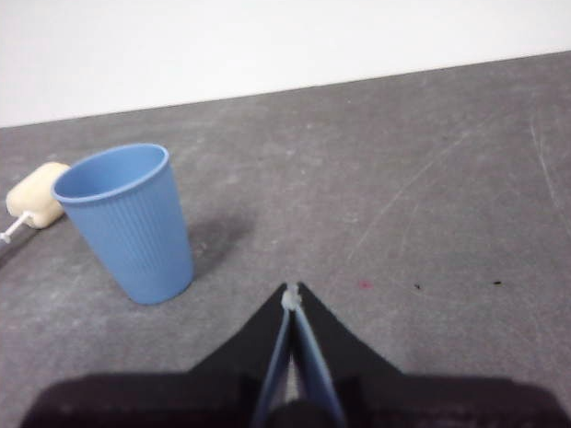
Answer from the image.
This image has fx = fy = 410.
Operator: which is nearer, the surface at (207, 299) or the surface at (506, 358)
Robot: The surface at (506, 358).
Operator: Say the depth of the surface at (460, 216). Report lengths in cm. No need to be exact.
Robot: 35 cm.
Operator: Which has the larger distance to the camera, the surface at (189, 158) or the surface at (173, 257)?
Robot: The surface at (189, 158).
